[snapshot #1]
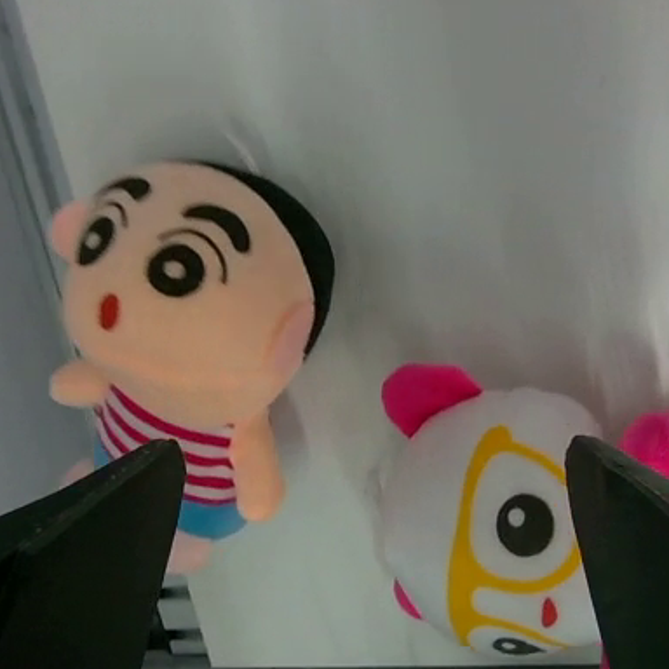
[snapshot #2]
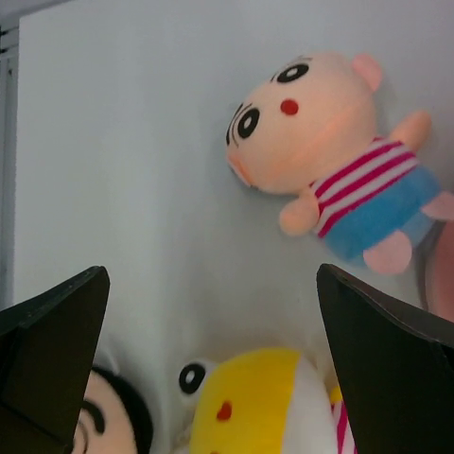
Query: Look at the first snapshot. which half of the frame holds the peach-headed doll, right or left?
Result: left
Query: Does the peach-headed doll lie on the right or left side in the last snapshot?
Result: right
